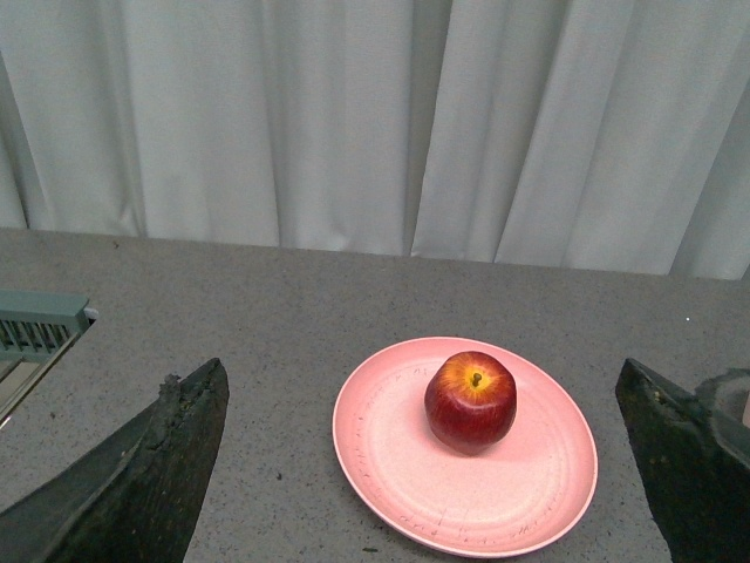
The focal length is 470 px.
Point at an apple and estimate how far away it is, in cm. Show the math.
Position in the image: (471, 400)
Opposite edges: (442, 441), (500, 364)
Apparent span = sqrt((500 - 442)^2 + (441 - 364)^2) = 96 px
Real span ≈ 8.2 cm
Distance from the camera = focal length * real span / apparent span = 470 * 8.2 / 96 = 40.1 cm
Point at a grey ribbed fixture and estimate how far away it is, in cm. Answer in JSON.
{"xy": [42, 323], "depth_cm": 57.2}
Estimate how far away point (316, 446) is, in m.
0.419
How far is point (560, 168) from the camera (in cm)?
61.4
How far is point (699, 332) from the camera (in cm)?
59.7
